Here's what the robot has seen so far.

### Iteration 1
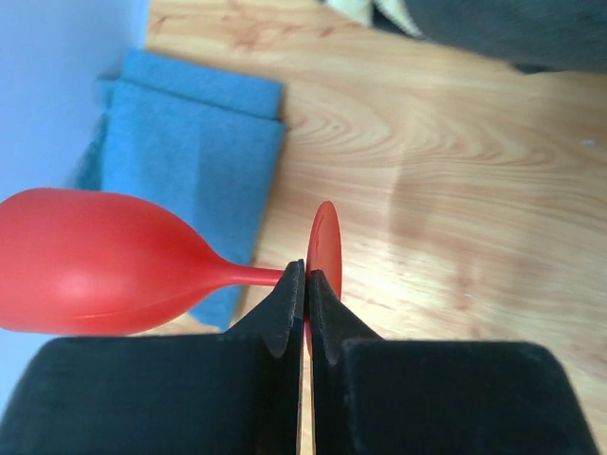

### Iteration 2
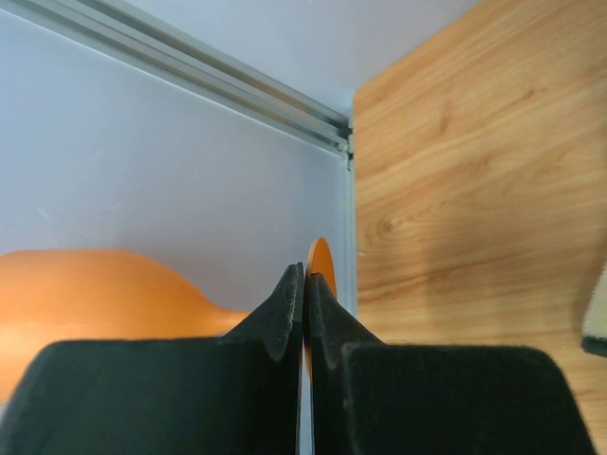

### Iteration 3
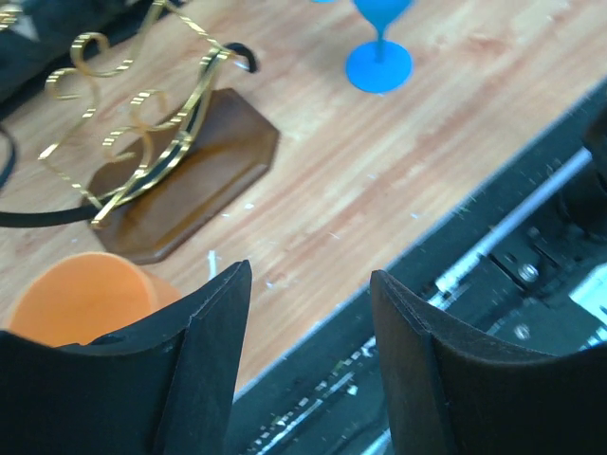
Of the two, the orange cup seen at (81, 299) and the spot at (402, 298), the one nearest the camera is the spot at (402, 298).
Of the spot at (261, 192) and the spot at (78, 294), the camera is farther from the spot at (261, 192).
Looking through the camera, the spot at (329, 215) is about 14.4 inches away.
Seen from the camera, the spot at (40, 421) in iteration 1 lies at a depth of 1.2 inches.
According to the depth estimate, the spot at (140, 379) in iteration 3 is 2.2 inches from the camera.
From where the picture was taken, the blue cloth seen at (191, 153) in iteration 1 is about 12.5 inches away.
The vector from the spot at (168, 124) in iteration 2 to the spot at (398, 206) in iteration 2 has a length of 7.9 inches.
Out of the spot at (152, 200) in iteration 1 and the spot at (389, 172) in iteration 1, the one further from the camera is the spot at (152, 200) in iteration 1.
